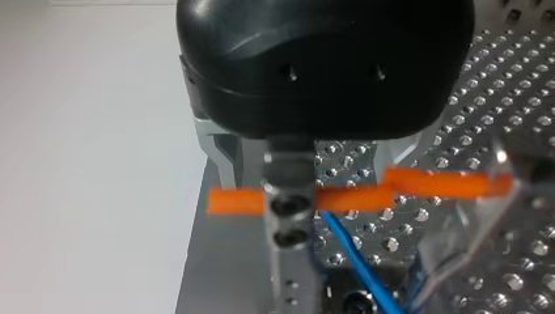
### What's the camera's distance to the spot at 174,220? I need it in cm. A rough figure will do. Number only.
24

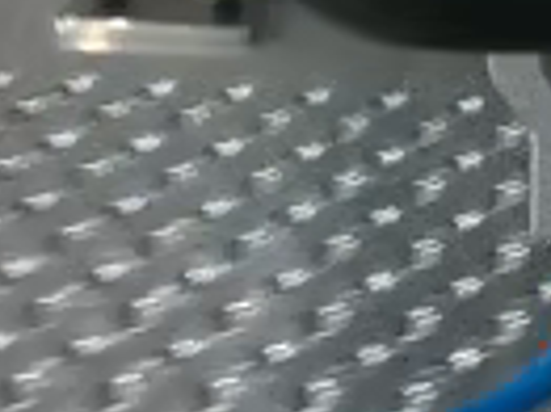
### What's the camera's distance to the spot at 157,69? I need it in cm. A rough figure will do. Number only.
34

